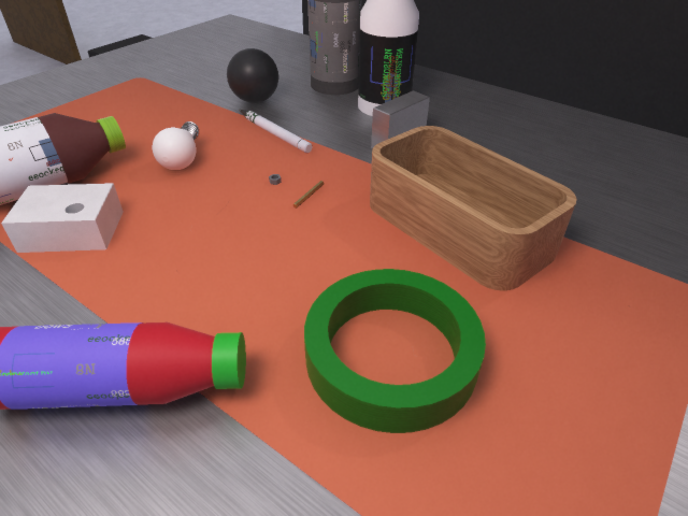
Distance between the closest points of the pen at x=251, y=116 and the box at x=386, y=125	5.7 cm
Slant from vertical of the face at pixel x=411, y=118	0 degrees
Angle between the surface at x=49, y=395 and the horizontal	80 degrees
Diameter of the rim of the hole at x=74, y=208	1.3 cm
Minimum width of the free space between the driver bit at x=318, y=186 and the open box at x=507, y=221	4.5 cm
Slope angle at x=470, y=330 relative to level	0 degrees
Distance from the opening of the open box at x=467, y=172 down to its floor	4.3 cm
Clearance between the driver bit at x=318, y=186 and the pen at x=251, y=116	5.3 cm
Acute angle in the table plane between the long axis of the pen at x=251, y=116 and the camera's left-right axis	47 degrees
